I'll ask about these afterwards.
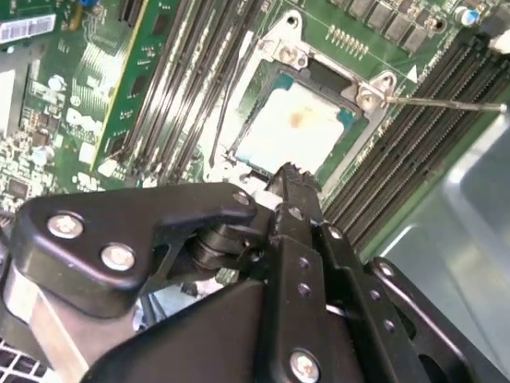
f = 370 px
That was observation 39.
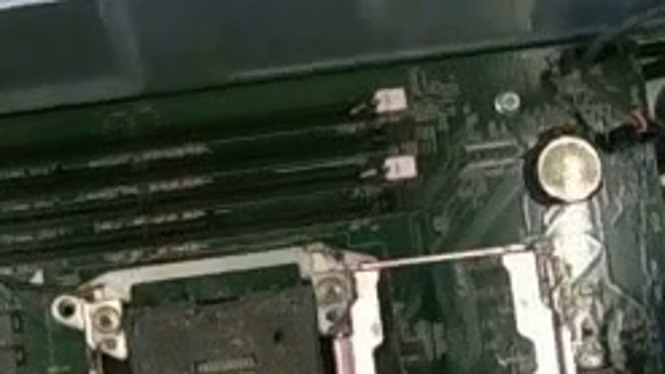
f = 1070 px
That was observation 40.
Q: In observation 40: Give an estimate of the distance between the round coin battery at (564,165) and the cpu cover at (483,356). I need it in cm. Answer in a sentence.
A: My estimate is 6.4cm.
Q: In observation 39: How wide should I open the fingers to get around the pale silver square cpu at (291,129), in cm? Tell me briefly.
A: About 4.3cm across.
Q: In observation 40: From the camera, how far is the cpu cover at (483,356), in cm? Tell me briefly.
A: Somewhere near 33.1cm.
